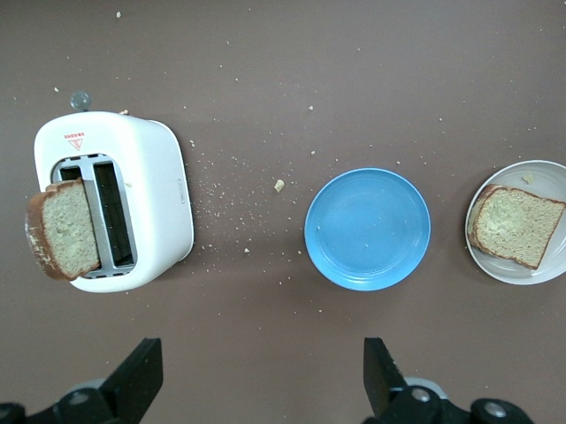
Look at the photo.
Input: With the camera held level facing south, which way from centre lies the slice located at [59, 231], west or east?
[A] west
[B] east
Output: B
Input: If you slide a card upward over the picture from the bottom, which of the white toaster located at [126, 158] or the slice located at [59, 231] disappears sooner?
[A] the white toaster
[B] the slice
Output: B
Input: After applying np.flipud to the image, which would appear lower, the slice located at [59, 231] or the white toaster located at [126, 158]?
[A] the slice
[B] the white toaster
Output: B
